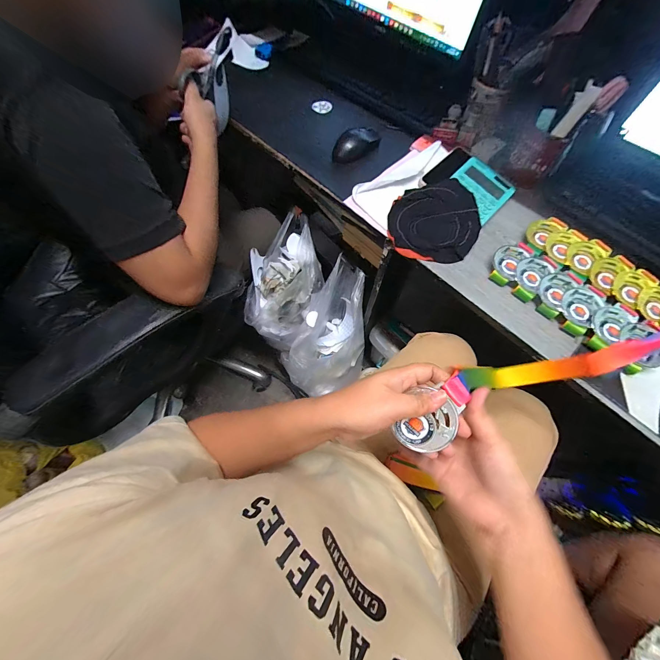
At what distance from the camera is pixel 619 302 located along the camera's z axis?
432mm

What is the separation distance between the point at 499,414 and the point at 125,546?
51.4cm

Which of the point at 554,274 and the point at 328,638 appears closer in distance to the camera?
the point at 328,638

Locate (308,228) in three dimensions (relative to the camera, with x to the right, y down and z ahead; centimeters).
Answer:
(-5.2, -25.1, 71.1)

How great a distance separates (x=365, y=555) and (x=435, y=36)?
89.3 centimetres

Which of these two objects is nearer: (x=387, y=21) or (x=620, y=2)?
(x=620, y=2)

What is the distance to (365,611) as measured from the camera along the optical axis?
0.723 feet

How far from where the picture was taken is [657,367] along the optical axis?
1.305ft

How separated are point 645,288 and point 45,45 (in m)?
0.789

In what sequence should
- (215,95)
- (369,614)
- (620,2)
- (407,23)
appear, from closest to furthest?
(369,614), (620,2), (215,95), (407,23)

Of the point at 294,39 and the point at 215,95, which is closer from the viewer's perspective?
the point at 215,95

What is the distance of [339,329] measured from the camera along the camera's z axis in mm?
833

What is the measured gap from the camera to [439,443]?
11.18 inches

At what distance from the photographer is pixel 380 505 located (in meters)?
0.343

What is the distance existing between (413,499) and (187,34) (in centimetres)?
114.6

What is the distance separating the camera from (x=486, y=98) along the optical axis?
557 mm

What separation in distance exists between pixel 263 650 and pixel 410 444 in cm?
18.7

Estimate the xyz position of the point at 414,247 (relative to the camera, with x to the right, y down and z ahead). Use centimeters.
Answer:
(14.3, -14.1, 48.8)

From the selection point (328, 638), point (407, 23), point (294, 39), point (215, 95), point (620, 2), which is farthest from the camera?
point (294, 39)

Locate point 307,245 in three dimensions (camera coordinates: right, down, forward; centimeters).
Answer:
(-5.6, -21.0, 72.1)

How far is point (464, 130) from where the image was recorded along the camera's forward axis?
1.949 feet

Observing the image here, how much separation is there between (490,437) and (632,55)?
0.609 meters

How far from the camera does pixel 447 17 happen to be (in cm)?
56.6
